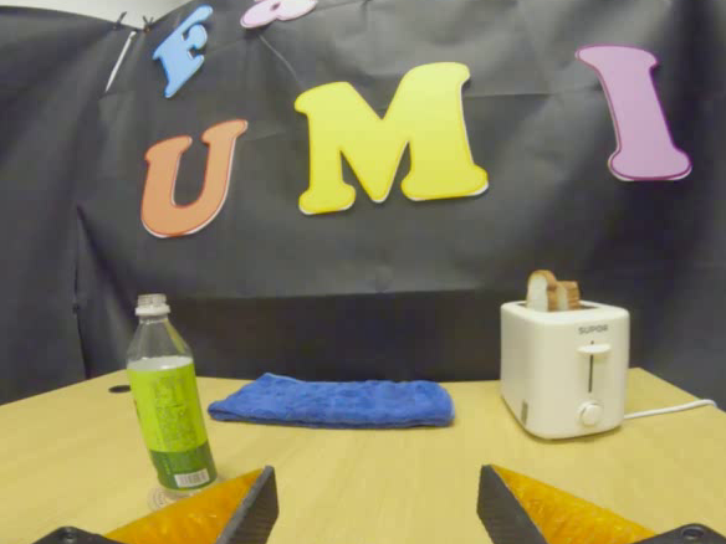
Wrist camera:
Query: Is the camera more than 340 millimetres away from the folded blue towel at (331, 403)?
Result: Yep
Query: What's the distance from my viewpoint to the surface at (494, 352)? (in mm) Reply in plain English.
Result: The surface at (494, 352) sits about 689 millimetres away.
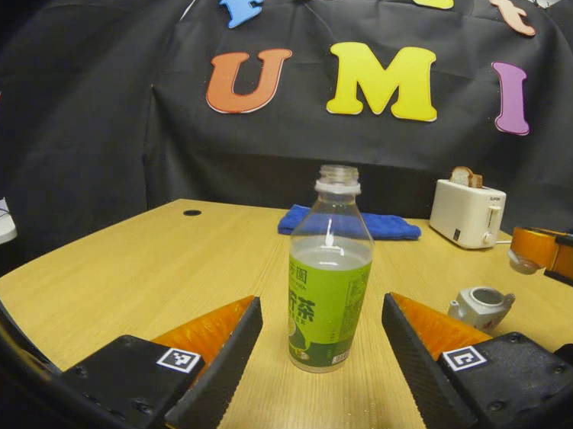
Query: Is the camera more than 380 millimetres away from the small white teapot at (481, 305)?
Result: Nope
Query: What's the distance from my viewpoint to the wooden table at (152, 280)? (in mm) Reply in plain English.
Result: The wooden table at (152, 280) sits about 305 millimetres away.
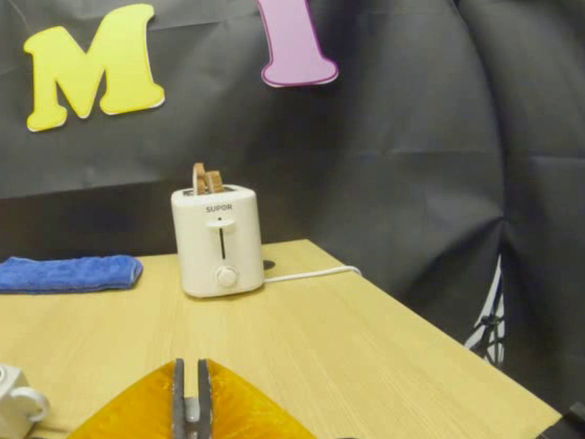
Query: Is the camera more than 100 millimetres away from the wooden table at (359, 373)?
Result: Yep
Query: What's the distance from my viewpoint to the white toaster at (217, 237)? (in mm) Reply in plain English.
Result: The white toaster at (217, 237) sits about 479 millimetres away.
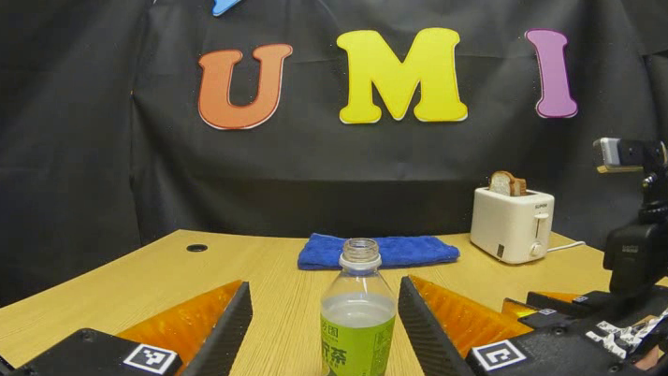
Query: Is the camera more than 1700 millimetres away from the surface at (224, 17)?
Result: Nope
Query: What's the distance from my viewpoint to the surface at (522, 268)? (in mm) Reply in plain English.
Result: The surface at (522, 268) sits about 476 millimetres away.
